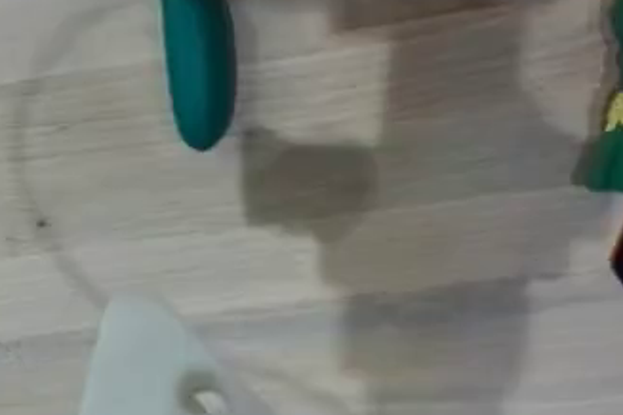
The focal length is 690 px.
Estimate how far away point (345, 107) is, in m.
0.359
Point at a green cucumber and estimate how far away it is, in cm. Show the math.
Pixel: (200, 40)
Edges: (164, 51), (232, 46)
Apparent size = sqrt((232 - 164)^2 + (51 - 46)^2) = 68 px
Actual size ≈ 3.3 cm
Distance from the camera = focal length * actual size / apparent size = 690 * 3.3 / 68 = 33.5 cm
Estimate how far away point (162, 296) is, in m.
0.382
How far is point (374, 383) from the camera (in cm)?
38.2
